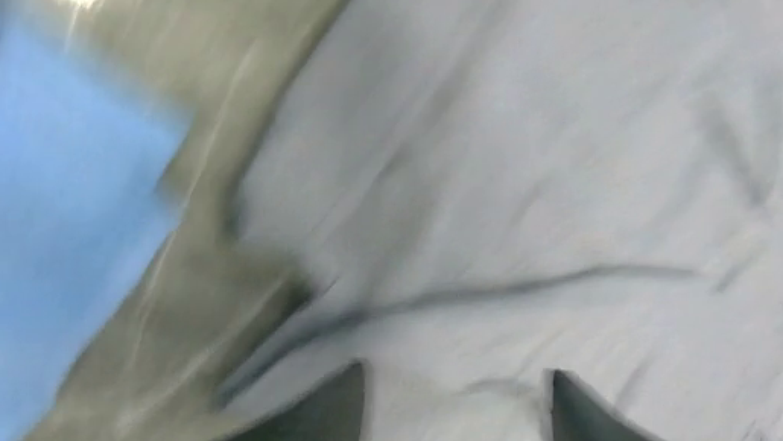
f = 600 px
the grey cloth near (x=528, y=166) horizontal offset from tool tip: right 1.1in
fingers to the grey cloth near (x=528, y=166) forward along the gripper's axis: 6.4in
